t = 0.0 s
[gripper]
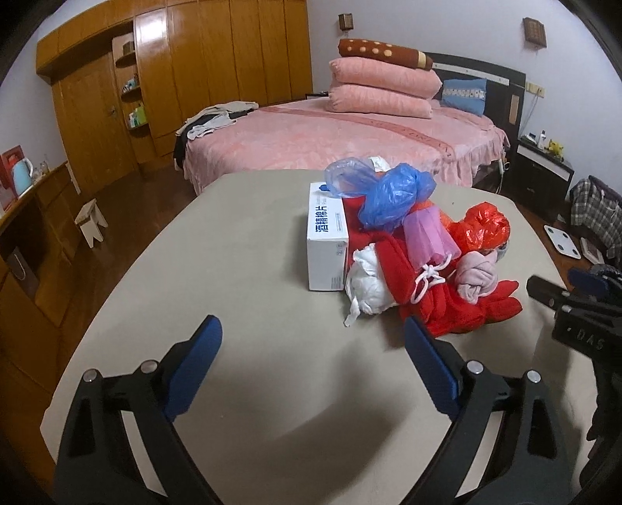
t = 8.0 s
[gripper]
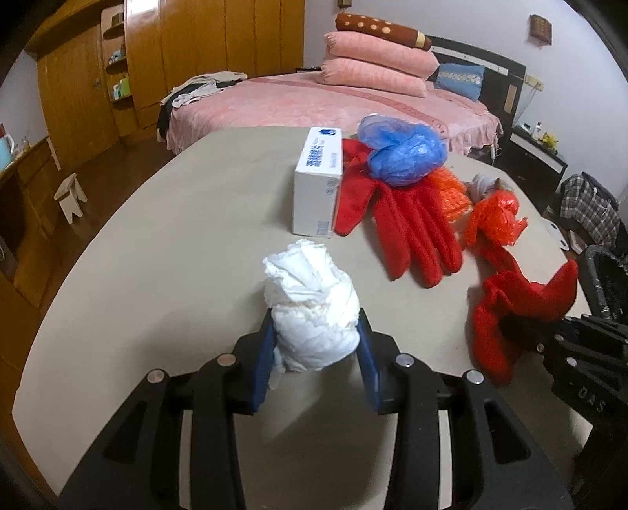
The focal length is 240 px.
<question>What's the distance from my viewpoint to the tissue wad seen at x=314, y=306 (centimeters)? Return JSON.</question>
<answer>{"result_cm": 9.7}</answer>
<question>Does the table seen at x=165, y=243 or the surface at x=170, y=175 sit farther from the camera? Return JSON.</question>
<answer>{"result": "surface at x=170, y=175"}</answer>
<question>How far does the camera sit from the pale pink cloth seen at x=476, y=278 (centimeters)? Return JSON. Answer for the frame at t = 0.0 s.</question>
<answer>{"result_cm": 16.0}</answer>
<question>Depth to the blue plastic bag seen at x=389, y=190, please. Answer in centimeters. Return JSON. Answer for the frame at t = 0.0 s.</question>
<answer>{"result_cm": 19.6}</answer>
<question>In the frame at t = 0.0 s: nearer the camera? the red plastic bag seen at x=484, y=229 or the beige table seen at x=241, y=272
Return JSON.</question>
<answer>{"result": "red plastic bag"}</answer>
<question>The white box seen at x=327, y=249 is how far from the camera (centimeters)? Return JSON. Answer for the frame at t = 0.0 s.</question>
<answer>{"result_cm": 17.8}</answer>
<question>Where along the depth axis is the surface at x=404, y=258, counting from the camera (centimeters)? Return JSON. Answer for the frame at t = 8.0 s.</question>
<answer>{"result_cm": 15.4}</answer>
